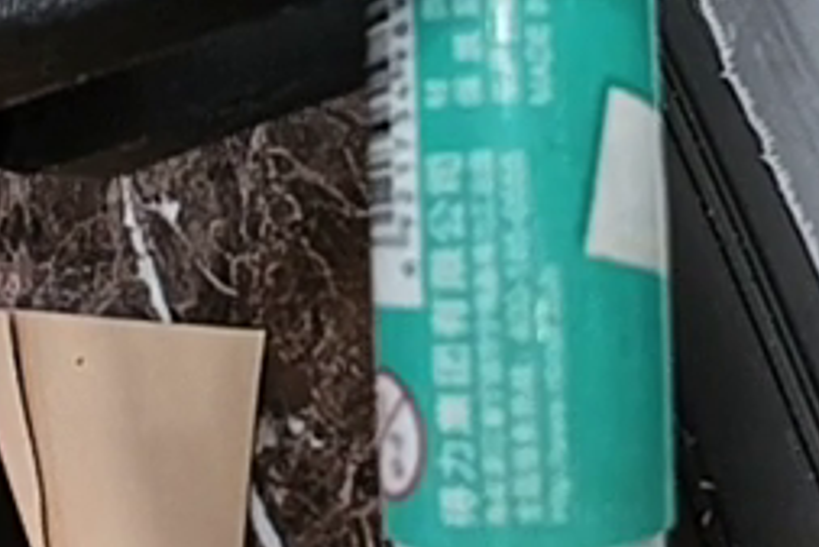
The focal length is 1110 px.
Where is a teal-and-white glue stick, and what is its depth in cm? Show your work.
Pixel: (516, 150)
Opposite edges: (379, 444), (670, 435)
Span in pixels = √((670 - 379)² + (444 - 435)²) = 291 px
True span ≈ 2.1 cm
Depth = focal length · true span / span in pixels = 1110 · 2.1 / 291 = 8.0 cm
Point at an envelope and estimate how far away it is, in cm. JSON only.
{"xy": [121, 415], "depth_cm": 30.0}
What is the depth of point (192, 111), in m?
0.10
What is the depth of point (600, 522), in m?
0.08
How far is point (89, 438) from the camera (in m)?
0.30
